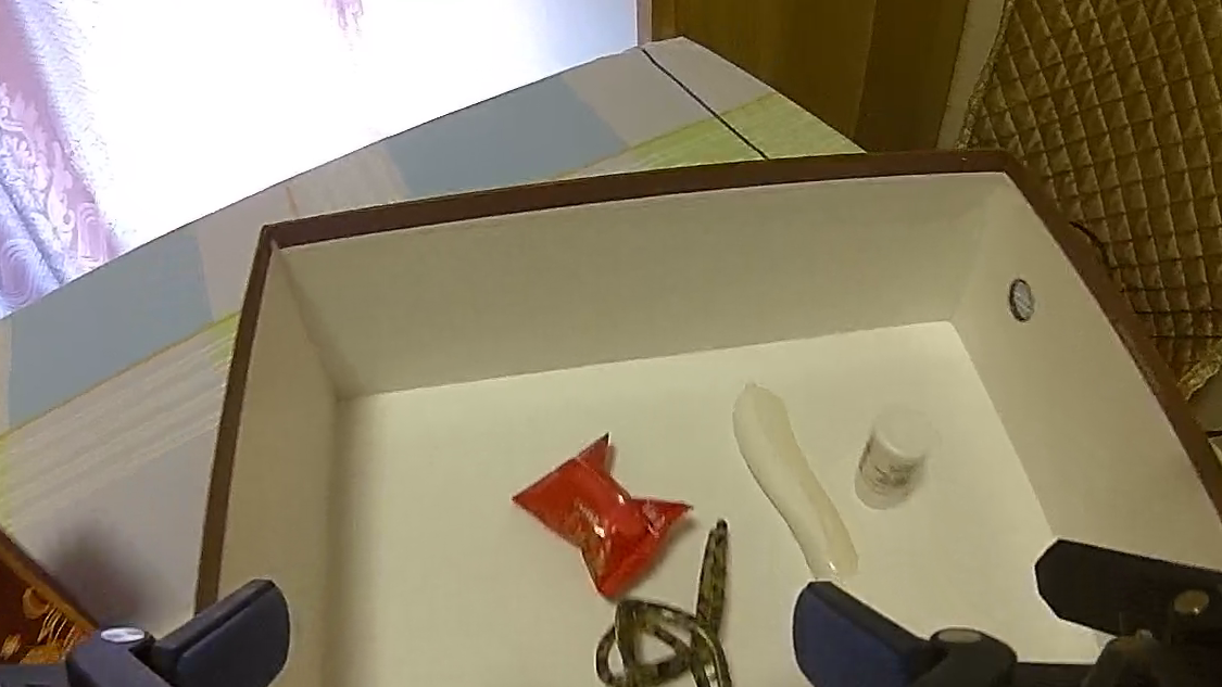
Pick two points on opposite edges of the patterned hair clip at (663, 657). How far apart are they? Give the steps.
True span: about 5.1 cm
Opposite edges: (596, 662), (725, 653)
Apparent span = sqrt((725 - 596)^2 + (662 - 653)^2) = 129 px
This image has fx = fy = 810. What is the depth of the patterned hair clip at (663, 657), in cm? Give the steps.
Depth = focal length * true span / apparent span = 810 * 5.1 / 129 = 32.0 cm
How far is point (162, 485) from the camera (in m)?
0.38
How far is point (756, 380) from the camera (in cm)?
39.4
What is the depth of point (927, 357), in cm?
39.4
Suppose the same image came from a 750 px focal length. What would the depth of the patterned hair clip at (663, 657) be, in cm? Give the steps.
Depth = focal length * true span / apparent span = 750 * 5.1 / 129 = 29.7 cm
